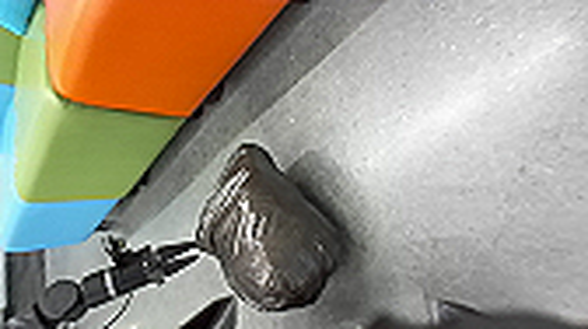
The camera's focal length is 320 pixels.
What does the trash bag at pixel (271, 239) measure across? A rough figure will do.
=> 20 cm
